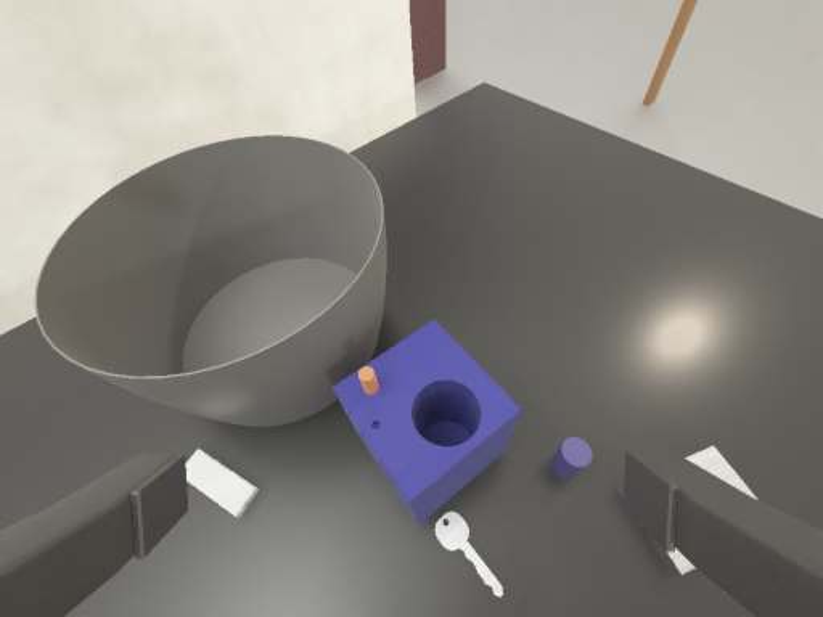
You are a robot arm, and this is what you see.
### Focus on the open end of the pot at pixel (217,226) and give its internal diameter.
20.1 cm

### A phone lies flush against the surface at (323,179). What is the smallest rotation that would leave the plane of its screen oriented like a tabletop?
84 deg

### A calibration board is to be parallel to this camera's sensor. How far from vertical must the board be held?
54 deg

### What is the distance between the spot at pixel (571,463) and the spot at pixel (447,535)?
8.5 cm

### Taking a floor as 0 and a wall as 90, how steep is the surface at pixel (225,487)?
0 deg

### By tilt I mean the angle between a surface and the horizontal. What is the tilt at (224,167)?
85 deg

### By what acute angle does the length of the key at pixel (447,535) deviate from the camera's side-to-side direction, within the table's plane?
51 deg

